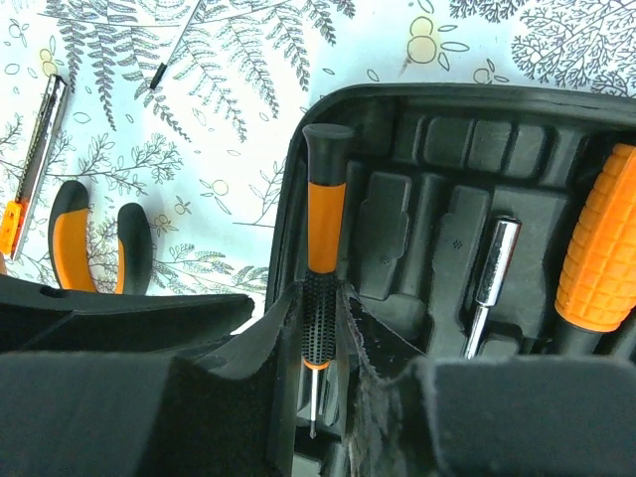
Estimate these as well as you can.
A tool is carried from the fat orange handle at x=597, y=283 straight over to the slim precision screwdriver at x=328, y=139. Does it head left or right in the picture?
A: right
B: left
B

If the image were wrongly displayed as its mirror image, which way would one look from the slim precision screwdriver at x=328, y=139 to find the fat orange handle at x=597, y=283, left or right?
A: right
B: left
B

